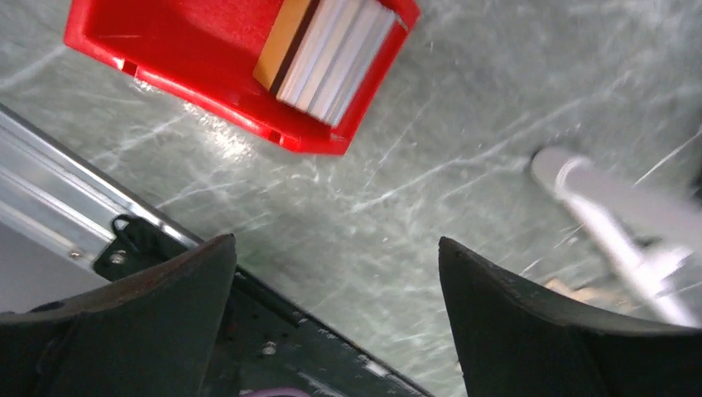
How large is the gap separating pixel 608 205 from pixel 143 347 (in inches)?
11.63

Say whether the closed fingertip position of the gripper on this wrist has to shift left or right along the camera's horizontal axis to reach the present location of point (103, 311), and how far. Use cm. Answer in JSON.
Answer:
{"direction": "left", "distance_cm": 4.4}

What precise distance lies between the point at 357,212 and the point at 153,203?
0.603 feet

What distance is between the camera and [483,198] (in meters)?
0.351

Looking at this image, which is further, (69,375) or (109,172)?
(109,172)

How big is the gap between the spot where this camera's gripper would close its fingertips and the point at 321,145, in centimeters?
11.6

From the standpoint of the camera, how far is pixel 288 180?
1.056 feet

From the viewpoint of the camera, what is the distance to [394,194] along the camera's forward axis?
0.339 metres

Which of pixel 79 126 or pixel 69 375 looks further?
pixel 79 126

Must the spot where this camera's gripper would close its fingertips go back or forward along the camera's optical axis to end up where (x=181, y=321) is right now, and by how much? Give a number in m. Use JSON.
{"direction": "back", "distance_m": 0.047}

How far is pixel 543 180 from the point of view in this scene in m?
0.320

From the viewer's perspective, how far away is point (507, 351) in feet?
0.274

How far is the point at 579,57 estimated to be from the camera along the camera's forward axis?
0.999ft

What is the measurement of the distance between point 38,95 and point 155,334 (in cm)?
28.8

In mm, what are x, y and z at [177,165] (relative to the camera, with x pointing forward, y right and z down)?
(305, -148, -31)

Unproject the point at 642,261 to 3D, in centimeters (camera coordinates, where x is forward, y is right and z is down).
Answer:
(37.0, 30.6, 6.4)

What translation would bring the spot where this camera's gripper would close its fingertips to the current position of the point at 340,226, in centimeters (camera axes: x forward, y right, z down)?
(19.7, -0.3, 0.7)

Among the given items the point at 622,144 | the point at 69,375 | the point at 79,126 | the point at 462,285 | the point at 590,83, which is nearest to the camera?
the point at 69,375

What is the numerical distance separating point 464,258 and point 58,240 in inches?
14.27

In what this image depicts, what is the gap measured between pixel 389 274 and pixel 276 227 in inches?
5.05

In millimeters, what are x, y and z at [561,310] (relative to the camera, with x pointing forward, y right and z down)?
(74, 44, 23)

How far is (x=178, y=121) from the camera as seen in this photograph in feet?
0.952

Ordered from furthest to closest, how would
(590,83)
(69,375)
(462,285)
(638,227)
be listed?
(590,83)
(638,227)
(462,285)
(69,375)

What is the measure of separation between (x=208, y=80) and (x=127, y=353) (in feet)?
0.649

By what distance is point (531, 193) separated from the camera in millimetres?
355

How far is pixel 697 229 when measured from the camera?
0.201 meters

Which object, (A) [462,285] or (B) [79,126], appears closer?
(A) [462,285]
